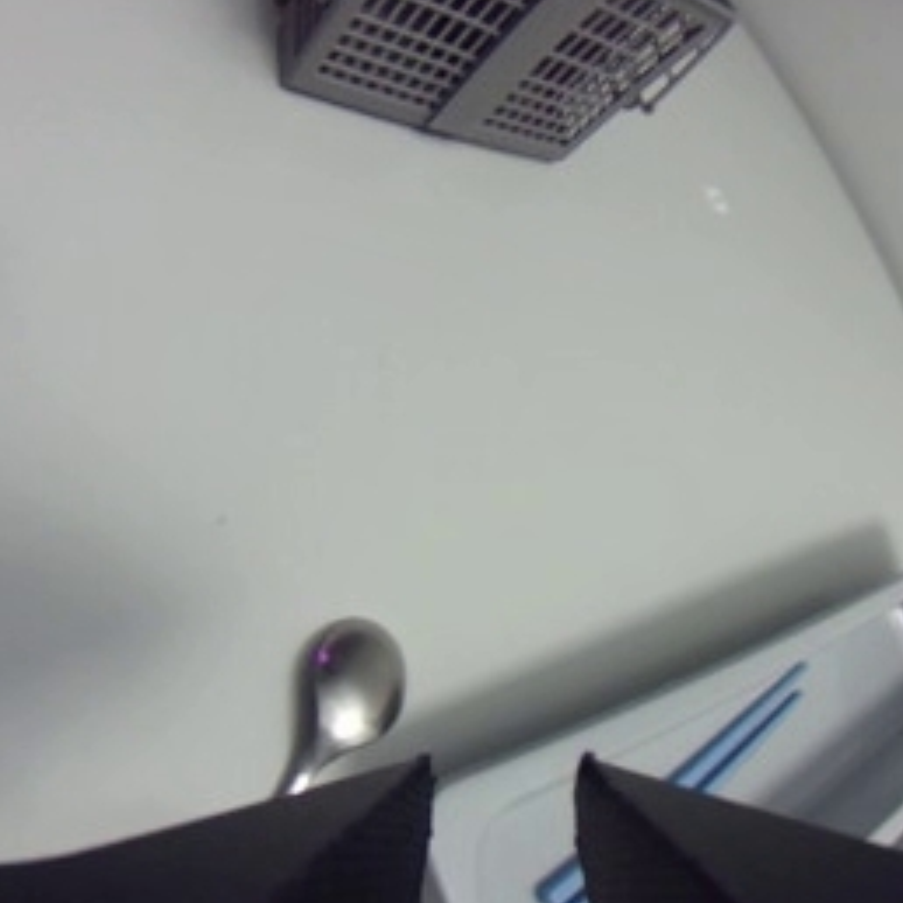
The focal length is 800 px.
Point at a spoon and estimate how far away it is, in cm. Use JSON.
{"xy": [355, 663], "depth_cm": 21.7}
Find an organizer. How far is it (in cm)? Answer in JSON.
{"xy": [831, 729], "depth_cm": 34.9}
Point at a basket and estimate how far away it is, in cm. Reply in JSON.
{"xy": [502, 64], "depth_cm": 26.7}
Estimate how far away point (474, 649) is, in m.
0.244
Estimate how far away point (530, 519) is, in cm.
27.2
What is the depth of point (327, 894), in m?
0.065
